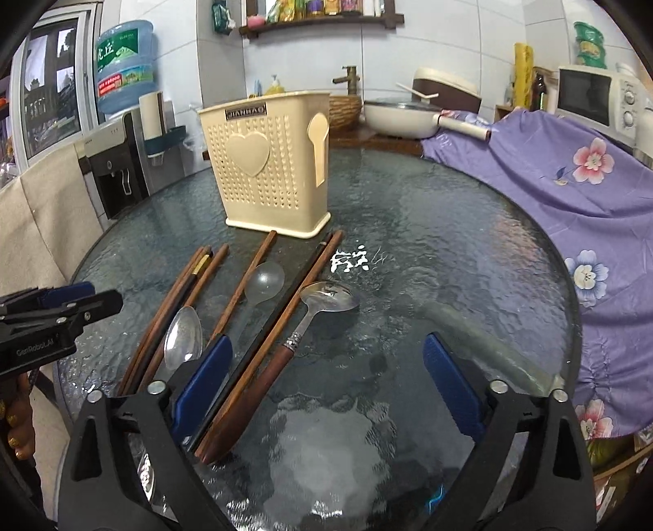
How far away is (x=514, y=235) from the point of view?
27.5cm

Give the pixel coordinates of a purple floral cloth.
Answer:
[571, 184]

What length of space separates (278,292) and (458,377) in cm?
15.5

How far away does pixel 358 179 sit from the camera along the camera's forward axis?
0.43 metres

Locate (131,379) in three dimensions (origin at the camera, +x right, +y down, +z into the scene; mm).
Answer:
(-149, 88, 133)

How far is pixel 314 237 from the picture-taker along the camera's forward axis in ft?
0.92

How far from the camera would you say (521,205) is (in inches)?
20.66

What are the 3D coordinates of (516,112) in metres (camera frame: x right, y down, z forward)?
(0.805, -0.635, 0.680)

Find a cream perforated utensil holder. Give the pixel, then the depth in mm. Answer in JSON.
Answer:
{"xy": [271, 171], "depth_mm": 243}

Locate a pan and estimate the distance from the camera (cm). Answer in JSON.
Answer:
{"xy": [400, 118], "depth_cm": 67.1}

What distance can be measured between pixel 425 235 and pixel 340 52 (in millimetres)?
1115

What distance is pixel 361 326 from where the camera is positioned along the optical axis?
184 mm

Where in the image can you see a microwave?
[600, 97]

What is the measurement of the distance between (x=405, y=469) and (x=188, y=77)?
115.8 centimetres

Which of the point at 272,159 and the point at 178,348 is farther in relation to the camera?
the point at 272,159

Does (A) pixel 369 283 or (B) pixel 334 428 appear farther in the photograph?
(A) pixel 369 283

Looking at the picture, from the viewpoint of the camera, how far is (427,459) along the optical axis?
102 mm

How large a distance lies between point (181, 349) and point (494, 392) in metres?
0.18

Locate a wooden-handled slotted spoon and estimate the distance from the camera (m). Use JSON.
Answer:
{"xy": [322, 300], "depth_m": 0.184}

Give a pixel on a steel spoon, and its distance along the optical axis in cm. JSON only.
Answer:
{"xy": [184, 332], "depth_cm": 15.6}

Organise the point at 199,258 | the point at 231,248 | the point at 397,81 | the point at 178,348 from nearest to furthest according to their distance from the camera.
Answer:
the point at 178,348, the point at 199,258, the point at 231,248, the point at 397,81

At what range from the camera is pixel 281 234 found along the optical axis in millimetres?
287

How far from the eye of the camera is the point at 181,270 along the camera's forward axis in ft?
0.81
